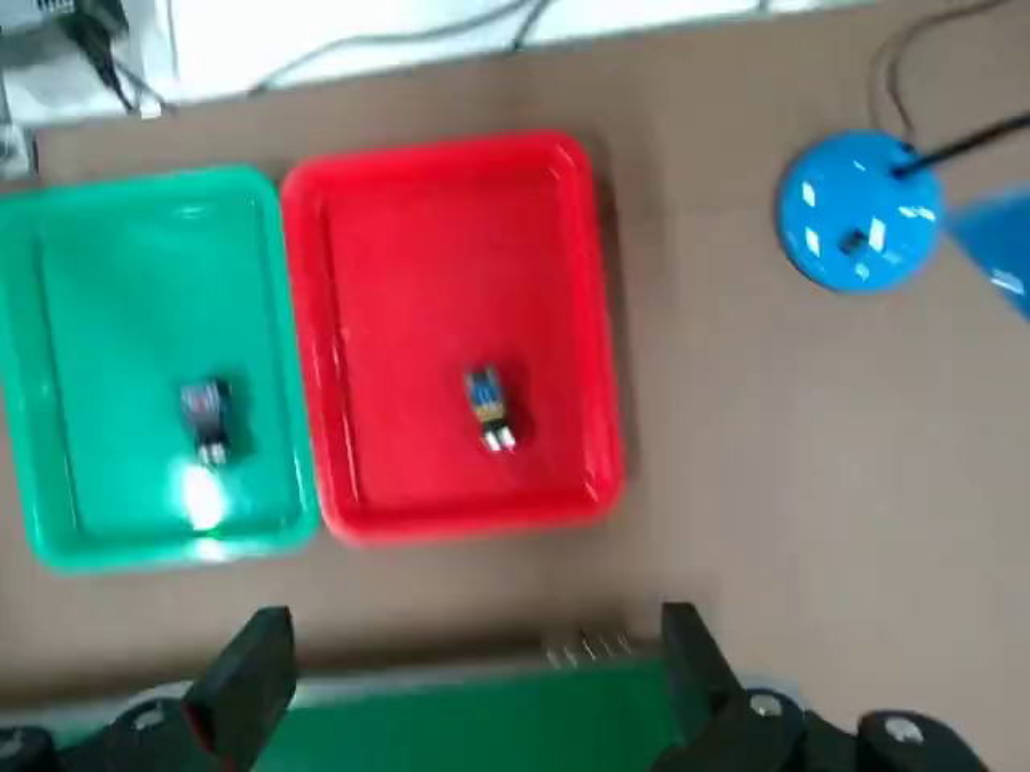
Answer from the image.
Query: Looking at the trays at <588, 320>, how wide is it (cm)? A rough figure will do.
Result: approximately 26 cm
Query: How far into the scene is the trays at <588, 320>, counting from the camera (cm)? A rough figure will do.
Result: approximately 53 cm
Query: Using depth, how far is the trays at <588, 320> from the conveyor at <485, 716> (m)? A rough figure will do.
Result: approximately 0.34 m
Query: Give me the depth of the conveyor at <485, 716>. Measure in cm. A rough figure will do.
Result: approximately 51 cm
